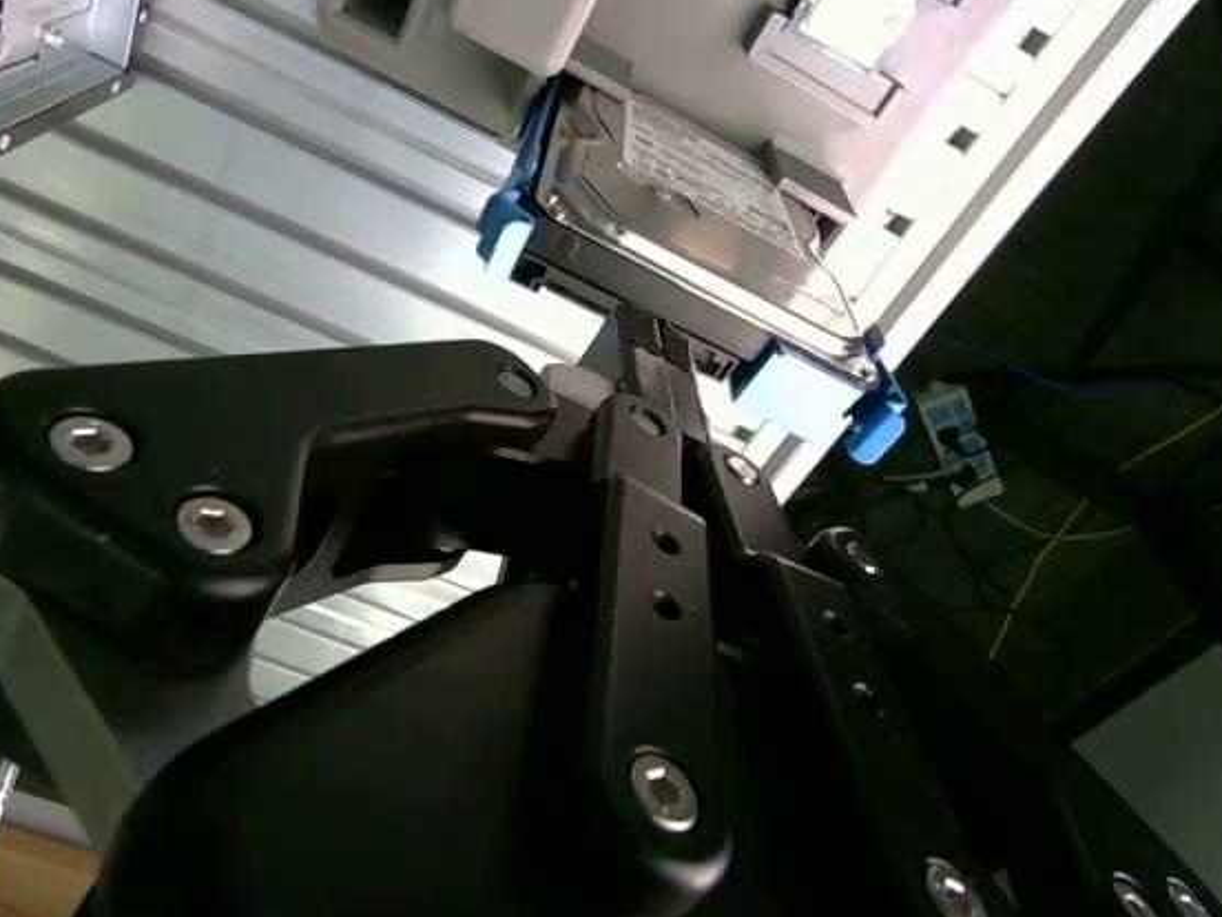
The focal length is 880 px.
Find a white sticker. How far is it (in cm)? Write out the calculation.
Position in the image: (663, 149)
Edges: (625, 130), (788, 215)
Apparent span = √((788 - 625)² + (215 - 130)²) = 184 px
True span ≈ 6.1 cm
Depth = focal length × true span / apparent span = 880 × 6.1 / 184 = 29.2 cm
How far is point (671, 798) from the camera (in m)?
0.065
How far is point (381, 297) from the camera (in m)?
0.391
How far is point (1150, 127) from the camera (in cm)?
110.3
